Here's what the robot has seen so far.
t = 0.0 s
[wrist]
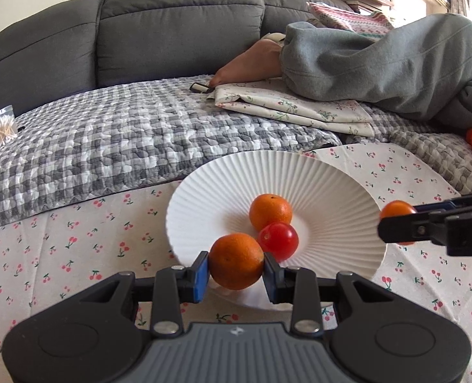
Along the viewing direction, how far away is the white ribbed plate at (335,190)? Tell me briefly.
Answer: Around 264 mm.
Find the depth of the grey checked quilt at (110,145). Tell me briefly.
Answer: Approximately 305 mm.
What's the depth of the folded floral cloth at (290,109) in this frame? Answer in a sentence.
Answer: It's roughly 385 mm from the lens.
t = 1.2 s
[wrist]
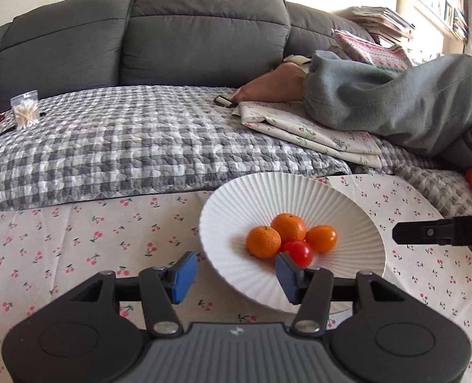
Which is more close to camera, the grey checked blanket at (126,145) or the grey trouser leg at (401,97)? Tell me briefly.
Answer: The grey checked blanket.
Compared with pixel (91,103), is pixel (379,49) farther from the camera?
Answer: Yes.
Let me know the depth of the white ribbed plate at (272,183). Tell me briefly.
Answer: 325 mm, roughly.
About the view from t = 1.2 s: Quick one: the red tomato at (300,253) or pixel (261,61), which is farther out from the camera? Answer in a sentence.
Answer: Pixel (261,61) lies farther out.
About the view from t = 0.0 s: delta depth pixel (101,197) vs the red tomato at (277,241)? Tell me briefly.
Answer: Around 86 mm, I think.
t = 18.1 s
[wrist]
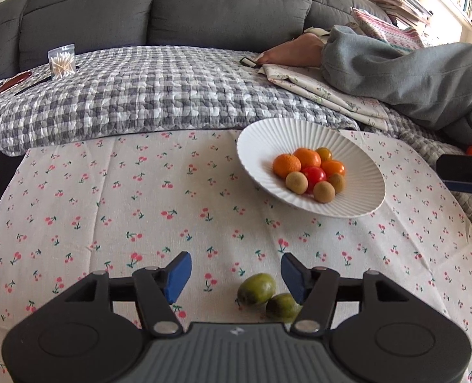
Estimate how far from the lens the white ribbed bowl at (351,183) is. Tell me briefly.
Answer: Depth: 315 mm.
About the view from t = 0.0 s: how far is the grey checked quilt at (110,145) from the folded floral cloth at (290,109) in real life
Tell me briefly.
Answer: About 292 mm.
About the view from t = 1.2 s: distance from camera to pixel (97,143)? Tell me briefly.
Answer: 323 mm.
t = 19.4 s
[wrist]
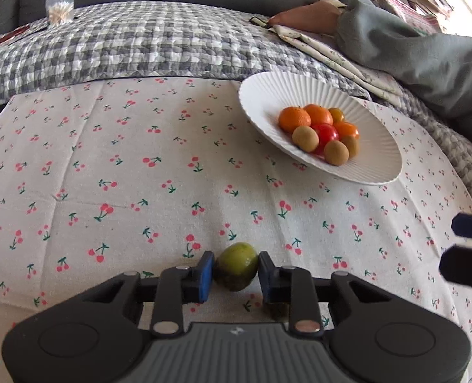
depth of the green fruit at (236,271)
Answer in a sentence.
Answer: It's roughly 136 mm from the lens.
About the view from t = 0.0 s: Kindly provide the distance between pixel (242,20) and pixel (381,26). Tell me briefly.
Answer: Somewhere around 472 mm.
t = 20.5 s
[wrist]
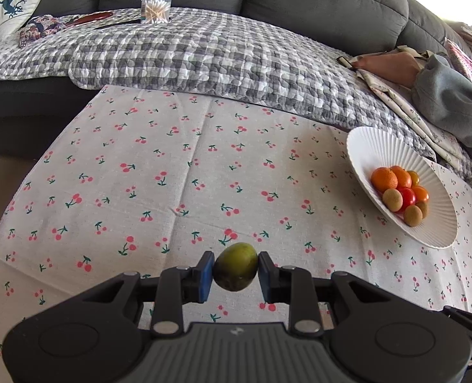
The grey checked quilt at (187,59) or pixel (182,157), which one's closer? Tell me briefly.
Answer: Pixel (182,157), I think.
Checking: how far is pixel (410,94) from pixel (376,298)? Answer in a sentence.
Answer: It comes to 648 mm.
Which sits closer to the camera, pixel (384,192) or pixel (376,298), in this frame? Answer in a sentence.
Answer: The nearer one is pixel (376,298).
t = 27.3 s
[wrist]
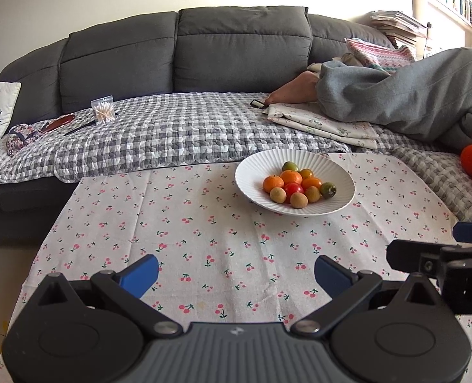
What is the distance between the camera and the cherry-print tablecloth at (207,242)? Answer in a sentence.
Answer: I'd say 346 mm.
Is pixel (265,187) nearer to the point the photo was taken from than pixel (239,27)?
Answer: Yes.
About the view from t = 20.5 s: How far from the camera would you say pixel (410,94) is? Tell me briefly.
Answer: 472 mm or so.
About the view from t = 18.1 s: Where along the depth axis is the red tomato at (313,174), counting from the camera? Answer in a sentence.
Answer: It's 288 mm away.
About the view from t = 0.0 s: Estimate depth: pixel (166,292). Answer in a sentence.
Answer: It's about 80 mm away.
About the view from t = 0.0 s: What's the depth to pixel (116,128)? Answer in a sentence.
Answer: It's 329 mm away.
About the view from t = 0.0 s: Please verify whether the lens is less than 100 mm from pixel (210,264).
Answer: No.
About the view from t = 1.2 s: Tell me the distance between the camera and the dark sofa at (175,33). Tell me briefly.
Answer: About 657 mm.
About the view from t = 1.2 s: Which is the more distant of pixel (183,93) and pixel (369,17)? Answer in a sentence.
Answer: It would be pixel (369,17).
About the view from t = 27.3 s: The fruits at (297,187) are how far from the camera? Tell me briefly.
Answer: 392 mm from the camera.
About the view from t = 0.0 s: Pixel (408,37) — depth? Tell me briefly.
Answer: Close to 361 mm.
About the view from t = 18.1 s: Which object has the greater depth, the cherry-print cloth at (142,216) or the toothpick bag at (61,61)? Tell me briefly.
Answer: Looks like the toothpick bag.
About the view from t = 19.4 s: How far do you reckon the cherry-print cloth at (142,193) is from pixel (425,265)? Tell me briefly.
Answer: Straight line: 298 mm.
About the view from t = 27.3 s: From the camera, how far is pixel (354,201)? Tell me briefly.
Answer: 417 mm.
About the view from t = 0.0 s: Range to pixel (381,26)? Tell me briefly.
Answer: Roughly 532 mm from the viewpoint.
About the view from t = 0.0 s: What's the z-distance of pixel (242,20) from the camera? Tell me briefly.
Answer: Looks like 668 mm.
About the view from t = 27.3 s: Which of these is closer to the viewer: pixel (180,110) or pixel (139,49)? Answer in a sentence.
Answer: Pixel (180,110) is closest.
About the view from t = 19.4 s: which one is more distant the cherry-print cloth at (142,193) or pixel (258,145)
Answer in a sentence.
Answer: Pixel (258,145), it's more distant.
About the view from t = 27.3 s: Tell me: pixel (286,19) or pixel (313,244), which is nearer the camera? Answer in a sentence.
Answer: I'd say pixel (313,244).
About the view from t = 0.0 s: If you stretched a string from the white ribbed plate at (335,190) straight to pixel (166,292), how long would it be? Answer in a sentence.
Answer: They're about 236 mm apart.
